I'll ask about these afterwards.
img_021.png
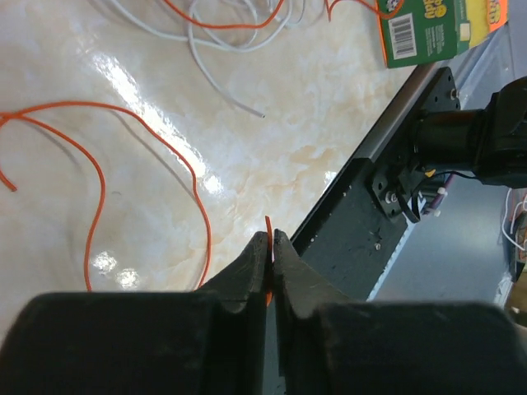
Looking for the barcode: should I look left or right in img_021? Right
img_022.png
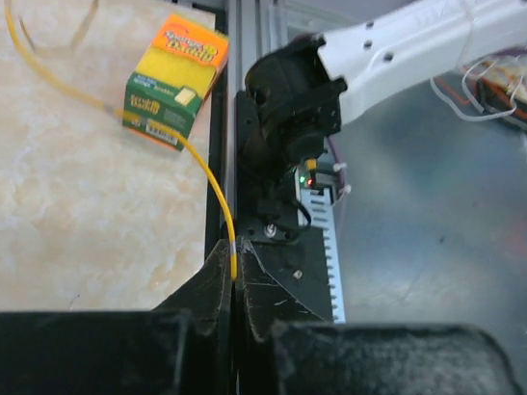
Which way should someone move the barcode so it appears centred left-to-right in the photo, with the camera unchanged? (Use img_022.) Right
